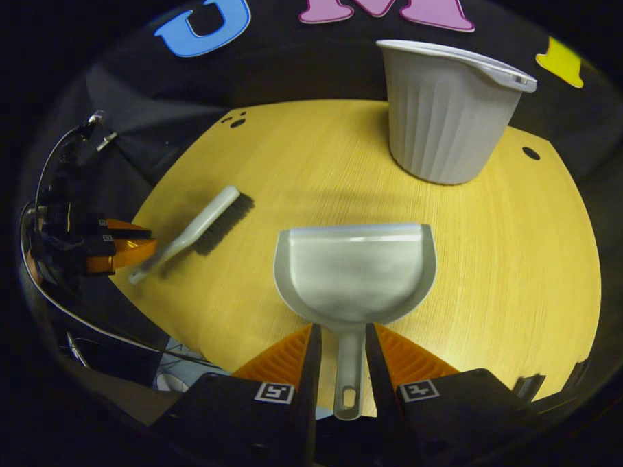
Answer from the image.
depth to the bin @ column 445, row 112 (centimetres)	19.2
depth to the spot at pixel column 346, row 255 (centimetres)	28.8
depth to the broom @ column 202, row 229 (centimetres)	30.9
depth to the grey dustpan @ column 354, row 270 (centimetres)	27.6
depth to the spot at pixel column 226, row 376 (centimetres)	7.3
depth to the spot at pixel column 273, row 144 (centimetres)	48.2
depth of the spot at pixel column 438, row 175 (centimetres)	30.3
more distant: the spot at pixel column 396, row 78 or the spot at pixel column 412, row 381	spot at pixel column 396, row 78
